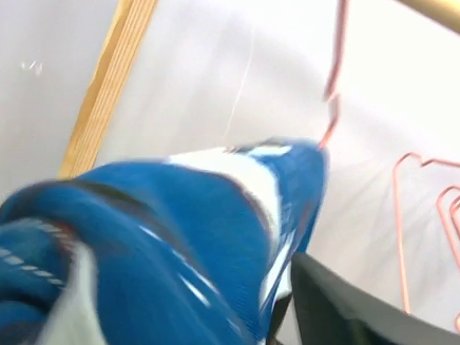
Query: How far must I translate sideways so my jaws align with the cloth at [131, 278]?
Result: left by 0.6 inches
